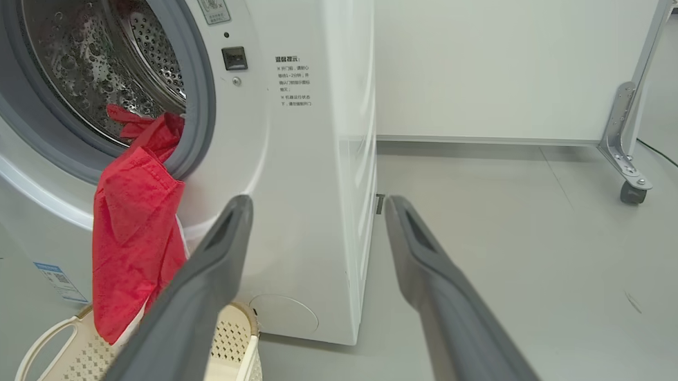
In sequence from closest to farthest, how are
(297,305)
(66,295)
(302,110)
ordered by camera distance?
(302,110) < (297,305) < (66,295)

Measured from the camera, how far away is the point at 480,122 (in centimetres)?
93.4

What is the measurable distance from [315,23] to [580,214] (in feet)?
2.634

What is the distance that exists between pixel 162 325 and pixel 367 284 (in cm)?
63.1

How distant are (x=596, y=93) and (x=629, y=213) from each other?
11.26 inches

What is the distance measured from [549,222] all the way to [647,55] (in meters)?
0.417

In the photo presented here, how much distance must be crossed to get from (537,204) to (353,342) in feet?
1.912

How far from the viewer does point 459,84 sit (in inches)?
34.70

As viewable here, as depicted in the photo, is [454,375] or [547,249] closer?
[454,375]

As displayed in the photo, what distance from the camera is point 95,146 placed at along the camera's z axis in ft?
1.513

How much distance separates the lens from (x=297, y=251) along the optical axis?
425mm

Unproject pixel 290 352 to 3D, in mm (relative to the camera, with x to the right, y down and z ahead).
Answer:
(-81, 270, 551)

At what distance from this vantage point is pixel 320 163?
34.6 cm

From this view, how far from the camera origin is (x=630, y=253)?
0.708 m

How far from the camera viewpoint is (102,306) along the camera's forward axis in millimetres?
413

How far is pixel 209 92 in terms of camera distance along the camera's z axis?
0.336 metres

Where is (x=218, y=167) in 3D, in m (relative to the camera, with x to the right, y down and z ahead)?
(-0.141, -0.028, 0.387)

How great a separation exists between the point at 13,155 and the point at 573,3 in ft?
3.444

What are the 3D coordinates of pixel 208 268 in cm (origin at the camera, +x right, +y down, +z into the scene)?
(-3.2, 1.9, 7.9)

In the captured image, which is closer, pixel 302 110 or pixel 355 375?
pixel 302 110

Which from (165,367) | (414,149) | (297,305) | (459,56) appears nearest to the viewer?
(165,367)

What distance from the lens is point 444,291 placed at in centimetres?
8.1

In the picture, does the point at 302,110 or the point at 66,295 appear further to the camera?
the point at 66,295
